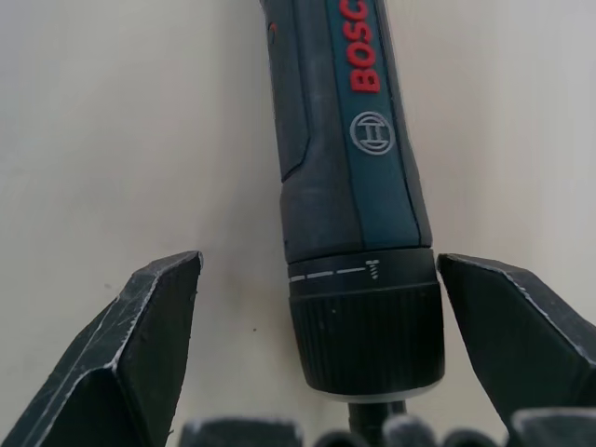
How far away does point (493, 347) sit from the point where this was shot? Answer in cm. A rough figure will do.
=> Seen from the camera, point (493, 347) lies at a depth of 8 cm.
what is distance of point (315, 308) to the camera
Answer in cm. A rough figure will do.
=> The distance from the camera to point (315, 308) is 9 cm.
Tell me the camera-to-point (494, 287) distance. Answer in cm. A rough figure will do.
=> In camera coordinates, point (494, 287) has a depth of 8 cm.
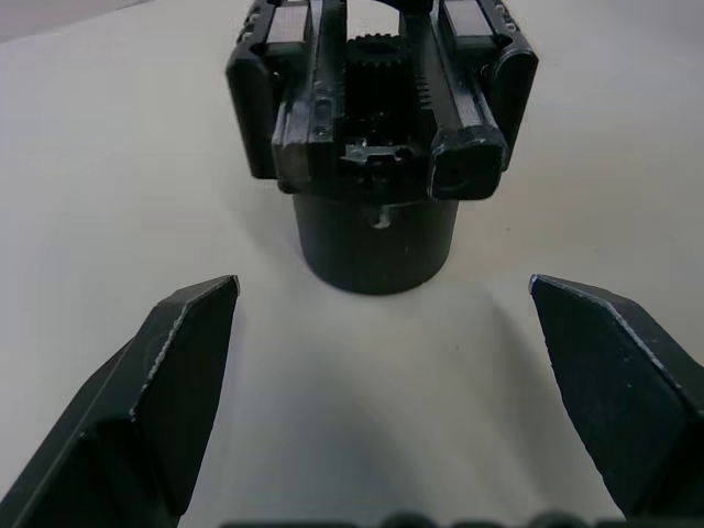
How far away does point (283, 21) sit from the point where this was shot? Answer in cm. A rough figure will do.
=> Seen from the camera, point (283, 21) lies at a depth of 8 cm.
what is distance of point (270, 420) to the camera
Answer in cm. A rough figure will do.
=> The distance from the camera to point (270, 420) is 10 cm.
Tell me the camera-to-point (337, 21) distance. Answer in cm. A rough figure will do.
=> In camera coordinates, point (337, 21) has a depth of 8 cm.
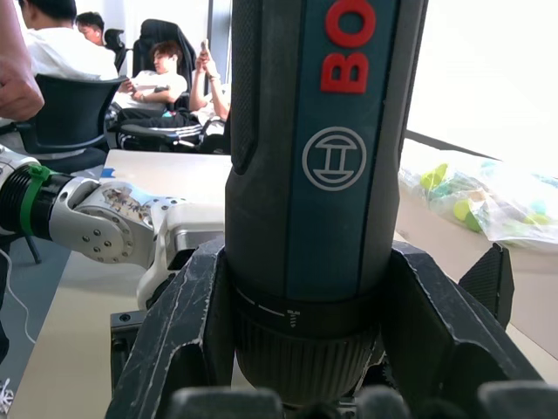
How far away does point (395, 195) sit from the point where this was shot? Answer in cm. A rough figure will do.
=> Seen from the camera, point (395, 195) lies at a depth of 7 cm.
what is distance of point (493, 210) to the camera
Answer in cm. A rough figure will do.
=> The distance from the camera to point (493, 210) is 49 cm.
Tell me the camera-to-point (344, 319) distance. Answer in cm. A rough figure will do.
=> In camera coordinates, point (344, 319) has a depth of 7 cm.
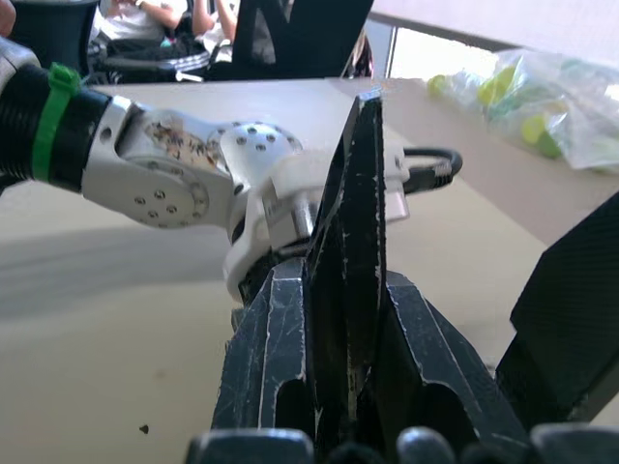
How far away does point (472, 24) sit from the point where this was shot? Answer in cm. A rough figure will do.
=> Seen from the camera, point (472, 24) lies at a depth of 97 cm.
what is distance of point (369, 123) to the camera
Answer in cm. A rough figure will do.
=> The distance from the camera to point (369, 123) is 7 cm.
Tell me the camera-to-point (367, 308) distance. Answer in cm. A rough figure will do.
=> In camera coordinates, point (367, 308) has a depth of 7 cm.
